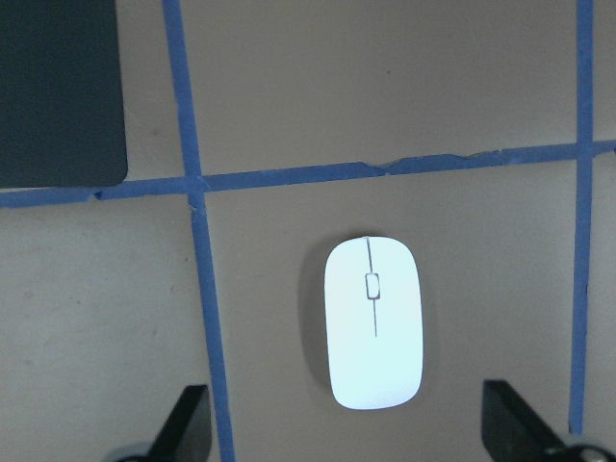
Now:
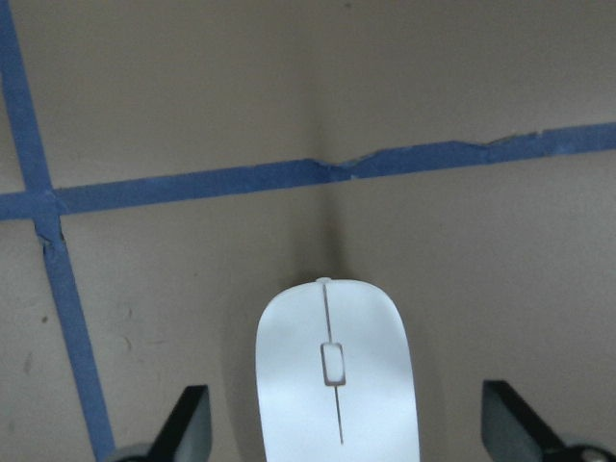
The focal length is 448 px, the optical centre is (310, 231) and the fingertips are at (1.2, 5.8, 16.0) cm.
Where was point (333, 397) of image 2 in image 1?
[371, 306]
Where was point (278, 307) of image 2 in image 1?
[338, 252]
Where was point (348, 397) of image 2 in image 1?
[381, 307]
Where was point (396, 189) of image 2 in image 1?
[412, 182]
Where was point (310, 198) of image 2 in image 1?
[360, 186]
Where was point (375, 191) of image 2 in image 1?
[400, 183]
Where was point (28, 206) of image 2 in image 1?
[185, 185]
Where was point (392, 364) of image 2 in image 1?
[408, 287]
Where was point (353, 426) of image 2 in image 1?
[383, 325]
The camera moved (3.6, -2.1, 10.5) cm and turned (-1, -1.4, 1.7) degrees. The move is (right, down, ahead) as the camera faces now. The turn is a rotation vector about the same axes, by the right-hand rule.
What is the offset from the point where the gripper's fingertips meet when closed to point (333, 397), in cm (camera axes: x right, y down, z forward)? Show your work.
Same point in image 1: (371, 306)
Lens distortion: small
Corrected for the turn = (371, 306) rotated by (1, 1.4, -1.7) degrees = (384, 296)
Disparity in y = 296 - 397 = -101 px
Pixels from centre = 296 - 231 = 65 px
Depth = (focal length * move down - pixels from centre * move ahead) / disparity = (448 * (-2.1) - 65 * 10.5) / (-101) = (-940.8 - 682.5) / (-101) = -1623.3 / (-101) = 16.1 cm
Right of the camera = (x - centre x) * depth / focal length = (333 - 310) * 16.1 / 448 = 0.8 cm
Down from the camera = (y - centre y) * depth / focal length = (397 - 231) * 16.1 / 448 = 6.0 cm
Offset = (right, down, depth) - fingertips = (0.8, 6.0, 16.1) - (1.2, 5.8, 16.0) = (-0.4, 0.2, 0.1) cm
Between the fingers? yes
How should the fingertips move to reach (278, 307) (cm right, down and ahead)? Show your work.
Same point in image 1: (338, 252)
Lens distortion: small
Corrected for the turn = (338, 252) rotated by (1, 1.4, -1.7) degrees = (349, 243)
Disparity in x = 349 - 278 = 71 px
Pixels from centre = 349 - 310 = 39 px
Depth = (focal length * move right - pixels from centre * move ahead) / disparity = (448 * 3.6 - 39 * 10.5) / 71 = (1612.8 - 409.5) / 71 = 1203.3 / 71 = 16.9 cm
Right of the camera = (x - centre x) * depth / focal length = (278 - 310) * 16.9 / 448 = -1.2 cm
Down from the camera = (y - centre y) * depth / focal length = (307 - 231) * 16.9 / 448 = 2.9 cm
Offset = (right, down, depth) - fingertips = (-1.2, 2.9, 16.9) - (1.2, 5.8, 16.0) = (-2.4, -2.9, 0.9) cm
Between the fingers? no
